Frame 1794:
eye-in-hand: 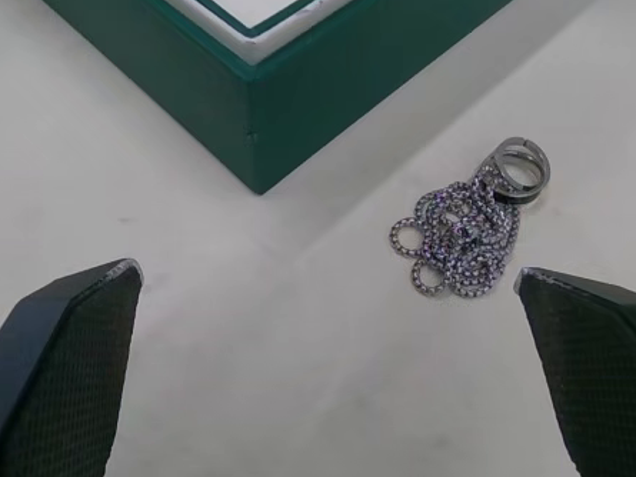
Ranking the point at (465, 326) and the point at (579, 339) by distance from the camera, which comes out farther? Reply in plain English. The point at (465, 326) sits farther back.
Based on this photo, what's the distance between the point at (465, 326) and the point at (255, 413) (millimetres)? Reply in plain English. Estimated: 70 millimeters.
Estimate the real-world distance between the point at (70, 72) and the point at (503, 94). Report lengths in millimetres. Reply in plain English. I get 176 millimeters.
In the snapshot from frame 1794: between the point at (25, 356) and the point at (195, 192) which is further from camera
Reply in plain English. The point at (195, 192) sits farther back.
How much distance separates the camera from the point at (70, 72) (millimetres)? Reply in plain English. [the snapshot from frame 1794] Roughly 224 millimeters from the viewpoint.
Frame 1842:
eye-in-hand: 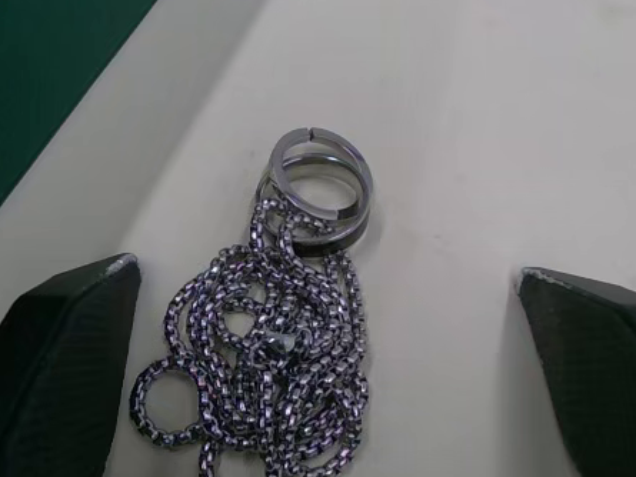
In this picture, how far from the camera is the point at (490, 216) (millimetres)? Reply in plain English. Roughly 114 millimeters from the viewpoint.
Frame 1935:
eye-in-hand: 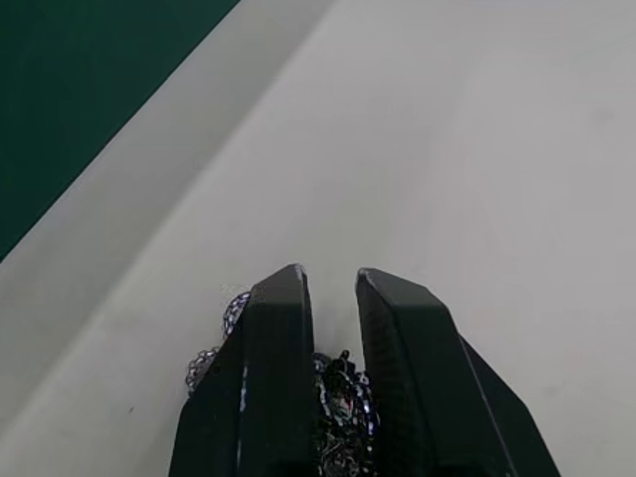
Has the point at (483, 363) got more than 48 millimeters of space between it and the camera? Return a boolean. true
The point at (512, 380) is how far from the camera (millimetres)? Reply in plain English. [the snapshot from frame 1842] About 97 millimeters.
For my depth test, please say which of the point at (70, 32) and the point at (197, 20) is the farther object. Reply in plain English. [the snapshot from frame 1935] The point at (197, 20) is further.
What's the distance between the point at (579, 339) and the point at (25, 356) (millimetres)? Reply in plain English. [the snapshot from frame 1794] About 77 millimeters.
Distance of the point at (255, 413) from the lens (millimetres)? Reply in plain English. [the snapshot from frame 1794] Close to 160 millimeters.
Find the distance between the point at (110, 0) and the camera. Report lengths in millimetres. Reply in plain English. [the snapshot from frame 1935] I'd estimate 114 millimeters.
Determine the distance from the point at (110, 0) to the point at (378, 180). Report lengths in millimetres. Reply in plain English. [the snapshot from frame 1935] It comes to 75 millimeters.
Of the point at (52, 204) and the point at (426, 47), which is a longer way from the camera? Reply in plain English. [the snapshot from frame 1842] The point at (426, 47).
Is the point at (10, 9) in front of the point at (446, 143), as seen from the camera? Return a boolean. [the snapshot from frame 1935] true
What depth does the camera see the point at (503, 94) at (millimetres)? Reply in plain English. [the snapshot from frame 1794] It's roughly 224 millimeters from the lens.
